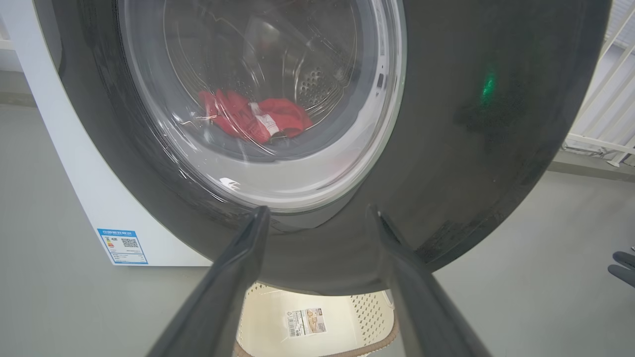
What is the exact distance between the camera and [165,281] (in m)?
0.492

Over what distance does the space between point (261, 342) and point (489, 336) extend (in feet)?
1.841

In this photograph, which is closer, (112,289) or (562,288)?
(112,289)

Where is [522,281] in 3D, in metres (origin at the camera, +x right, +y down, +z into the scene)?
(0.677, 0.302, 0.776)

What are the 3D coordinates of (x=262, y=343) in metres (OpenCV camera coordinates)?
(-0.105, 0.291, 0.456)

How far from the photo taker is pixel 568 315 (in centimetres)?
70.8

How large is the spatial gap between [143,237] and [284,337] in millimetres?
334

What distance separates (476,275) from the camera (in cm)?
74.8

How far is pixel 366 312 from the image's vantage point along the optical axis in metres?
0.509

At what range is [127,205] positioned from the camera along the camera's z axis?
0.410 meters

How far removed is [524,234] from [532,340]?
1.810 feet

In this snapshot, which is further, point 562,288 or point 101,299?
point 562,288

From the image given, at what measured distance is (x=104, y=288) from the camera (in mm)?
448

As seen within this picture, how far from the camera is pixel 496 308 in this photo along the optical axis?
66.6 cm

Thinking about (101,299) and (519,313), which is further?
(519,313)

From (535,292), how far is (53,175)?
1.453 m

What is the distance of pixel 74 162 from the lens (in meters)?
0.351
